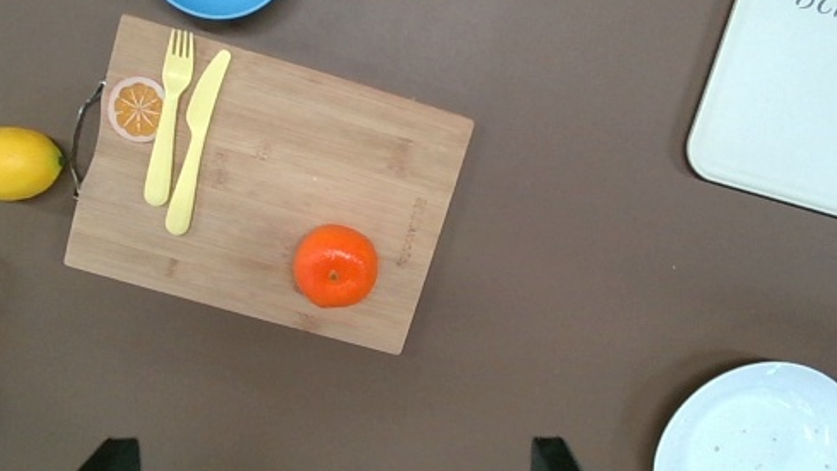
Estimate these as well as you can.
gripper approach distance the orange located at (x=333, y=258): 40 centimeters
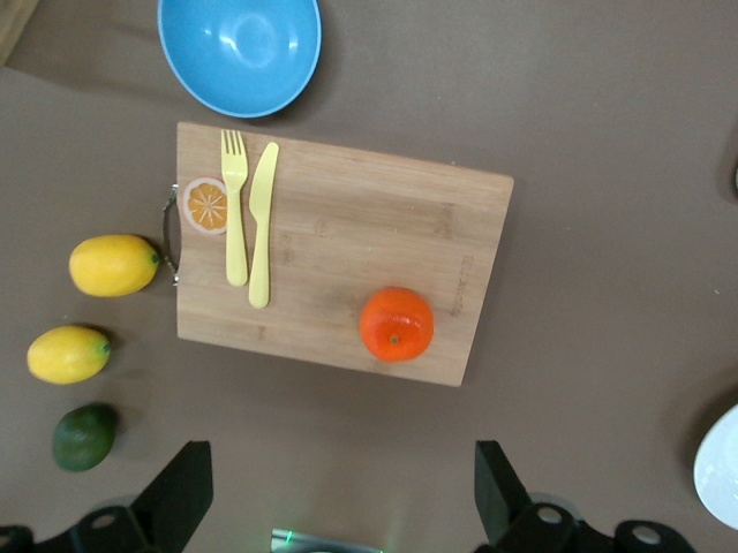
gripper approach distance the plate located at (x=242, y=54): 26 centimeters
